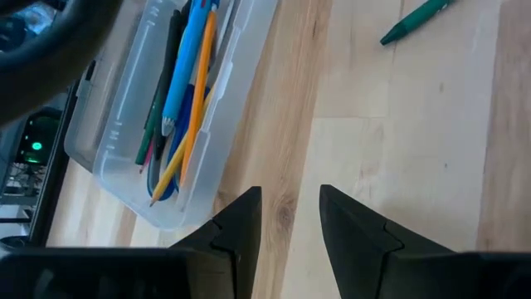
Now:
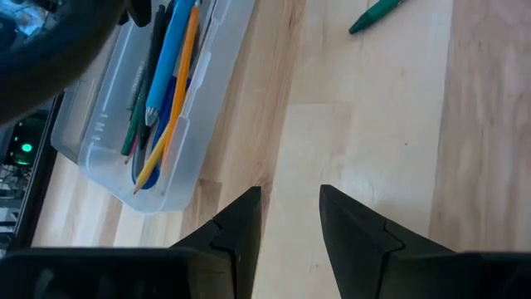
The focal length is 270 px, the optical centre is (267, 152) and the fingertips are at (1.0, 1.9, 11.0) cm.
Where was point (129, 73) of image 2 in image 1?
[145, 79]
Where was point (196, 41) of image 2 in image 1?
[213, 47]
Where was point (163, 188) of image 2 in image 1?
[183, 203]
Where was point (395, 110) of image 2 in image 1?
[433, 128]
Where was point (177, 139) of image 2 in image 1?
[198, 153]
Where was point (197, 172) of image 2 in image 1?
[216, 184]
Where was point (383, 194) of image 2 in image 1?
[423, 214]
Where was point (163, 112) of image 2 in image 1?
[179, 122]
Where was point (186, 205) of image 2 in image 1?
[204, 219]
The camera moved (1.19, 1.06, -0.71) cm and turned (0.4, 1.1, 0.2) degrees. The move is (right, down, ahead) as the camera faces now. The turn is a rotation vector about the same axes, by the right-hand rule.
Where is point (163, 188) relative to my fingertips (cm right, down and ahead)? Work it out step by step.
Match in image 1: (183, 203)
Lens distortion: small
Corrected for the turn = (183, 203) rotated by (-0.4, -1.1, -0.2) degrees = (177, 206)
Parallax in y = 206 - 188 = 18 px
Pixels from centre = 206 - 152 = 54 px
Depth = (focal length · move down - pixels from centre · move ahead) / parallax = (270 · 1.06 - 54 · (-0.71)) / 18 = (286.2 - (-38.34)) / 18 = 324.54 / 18 = 18.0 cm
Right of the camera = (x - centre x) · depth / focal length = (163 - 267) · 18.0 / 270 = -6.9 cm
Down from the camera = (y - centre y) · depth / focal length = (188 - 152) · 18.0 / 270 = 2.4 cm
Offset = (right, down, depth) - fingertips = (-6.9, 2.4, 18.0) - (1.0, 1.9, 11.0) = (-7.9, 0.5, 7.0) cm
Between the fingers? no
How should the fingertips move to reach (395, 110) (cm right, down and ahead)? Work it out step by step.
Match in image 1: (433, 128)
Lens distortion: small
Corrected for the turn = (433, 128) rotated by (-0.4, -1.1, -0.2) degrees = (426, 130)
Parallax in x = 426 - 395 = 31 px
Pixels from centre = 426 - 267 = 159 px
Depth = (focal length · move right - pixels from centre · move ahead) / parallax = (270 · 1.19 - 159 · (-0.71)) / 31 = (321.3 - (-112.89)) / 31 = 434.19 / 31 = 14.0 cm
Right of the camera = (x - centre x) · depth / focal length = (395 - 267) · 14.0 / 270 = 6.6 cm
Down from the camera = (y - centre y) · depth / focal length = (110 - 152) · 14.0 / 270 = -2.2 cm
Offset = (right, down, depth) - fingertips = (6.6, -2.2, 14.0) - (1.0, 1.9, 11.0) = (5.6, -4.1, 3.0) cm
Between the fingers? no
